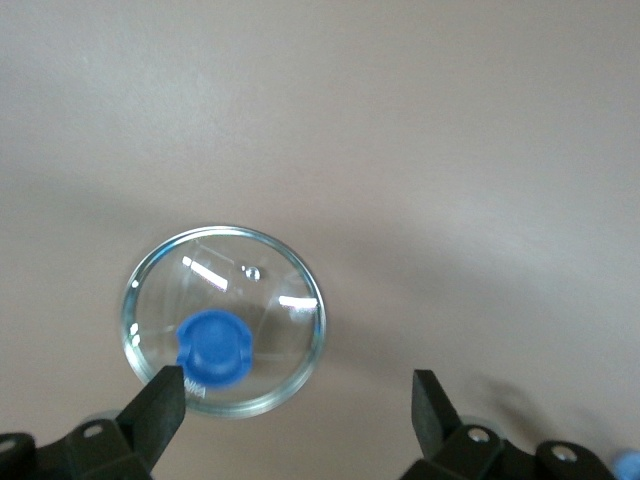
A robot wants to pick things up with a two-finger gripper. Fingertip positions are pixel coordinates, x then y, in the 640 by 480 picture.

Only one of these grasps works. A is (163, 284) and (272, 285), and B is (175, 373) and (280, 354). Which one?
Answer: B

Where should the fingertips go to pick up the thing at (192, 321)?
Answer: [[171, 317], [267, 350]]

